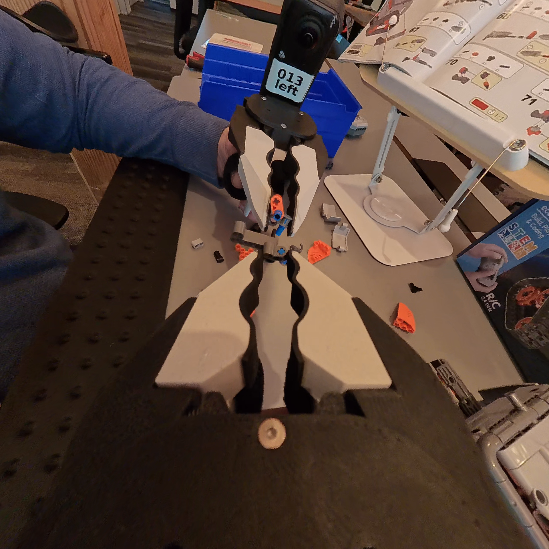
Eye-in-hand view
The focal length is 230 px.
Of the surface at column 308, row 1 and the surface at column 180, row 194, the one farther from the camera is the surface at column 180, row 194.
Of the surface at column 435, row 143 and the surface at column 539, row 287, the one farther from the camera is the surface at column 435, row 143.
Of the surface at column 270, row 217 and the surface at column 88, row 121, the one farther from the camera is the surface at column 88, row 121.
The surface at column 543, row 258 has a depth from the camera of 27.2 cm.
